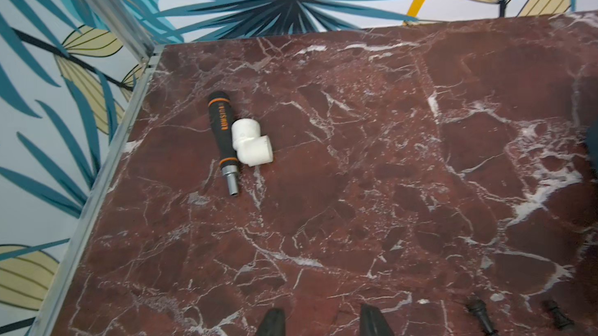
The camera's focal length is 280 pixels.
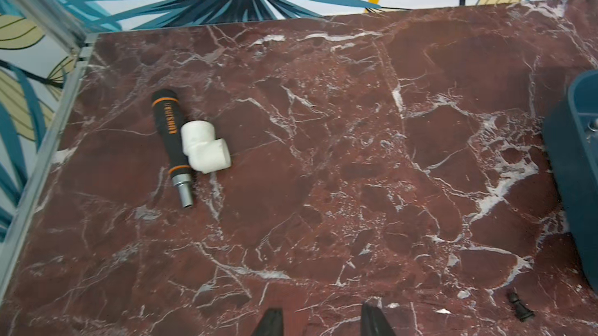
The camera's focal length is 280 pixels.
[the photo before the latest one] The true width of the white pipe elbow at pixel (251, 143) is 2 in.
